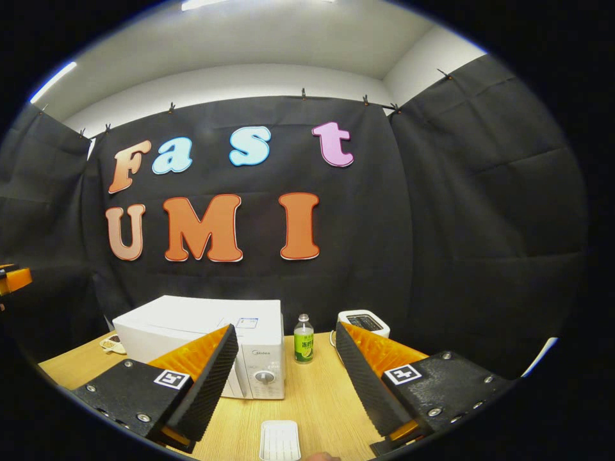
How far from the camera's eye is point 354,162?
35.76 inches

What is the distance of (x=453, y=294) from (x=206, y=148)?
1321mm

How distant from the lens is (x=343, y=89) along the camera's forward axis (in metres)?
1.053

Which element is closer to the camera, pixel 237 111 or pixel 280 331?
pixel 280 331

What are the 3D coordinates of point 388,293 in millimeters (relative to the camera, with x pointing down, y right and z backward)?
(329, 387, -868)

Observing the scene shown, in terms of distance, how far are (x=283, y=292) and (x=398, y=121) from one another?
1.243 meters

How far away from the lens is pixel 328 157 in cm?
88.6

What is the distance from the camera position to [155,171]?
0.718 m

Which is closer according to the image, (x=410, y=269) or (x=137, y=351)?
(x=137, y=351)

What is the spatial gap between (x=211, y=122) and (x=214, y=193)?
45.2 cm

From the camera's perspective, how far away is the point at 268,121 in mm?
863

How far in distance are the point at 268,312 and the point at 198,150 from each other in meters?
0.838

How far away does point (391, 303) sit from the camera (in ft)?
2.844

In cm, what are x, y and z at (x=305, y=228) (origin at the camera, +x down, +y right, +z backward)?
(-1.0, -0.6, -83.4)

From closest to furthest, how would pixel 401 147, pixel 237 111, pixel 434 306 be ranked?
pixel 434 306 → pixel 237 111 → pixel 401 147

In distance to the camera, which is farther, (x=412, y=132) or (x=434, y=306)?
(x=412, y=132)

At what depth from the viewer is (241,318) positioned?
1.412ft

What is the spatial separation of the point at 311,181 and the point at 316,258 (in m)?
0.369

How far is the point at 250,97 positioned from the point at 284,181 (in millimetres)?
621

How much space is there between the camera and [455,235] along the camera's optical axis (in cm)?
71.0

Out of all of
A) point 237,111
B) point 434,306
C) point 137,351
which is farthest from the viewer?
point 237,111

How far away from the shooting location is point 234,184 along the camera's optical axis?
802 millimetres

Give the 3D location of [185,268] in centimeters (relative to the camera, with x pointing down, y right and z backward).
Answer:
(18.3, -51.2, -74.0)
